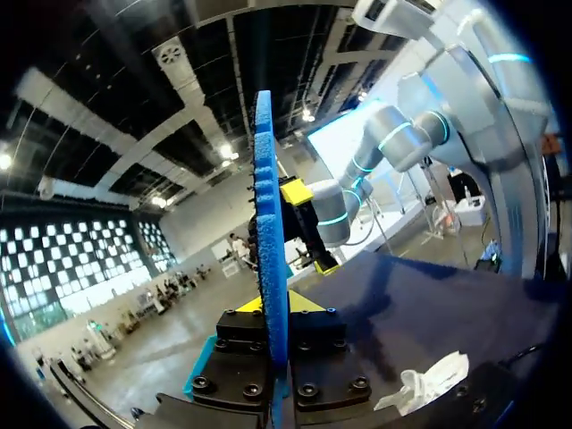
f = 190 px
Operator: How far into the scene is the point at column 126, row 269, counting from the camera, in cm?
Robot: It's roughly 600.0 cm from the lens.
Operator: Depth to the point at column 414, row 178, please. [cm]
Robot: About 285.2 cm.
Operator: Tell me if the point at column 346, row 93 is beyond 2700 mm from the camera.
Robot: Yes.
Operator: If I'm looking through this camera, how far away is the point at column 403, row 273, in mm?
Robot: 610 mm from the camera.
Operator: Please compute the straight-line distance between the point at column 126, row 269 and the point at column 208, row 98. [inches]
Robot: It's about 302.8 in.
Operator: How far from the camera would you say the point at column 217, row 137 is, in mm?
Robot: It's 6305 mm away.
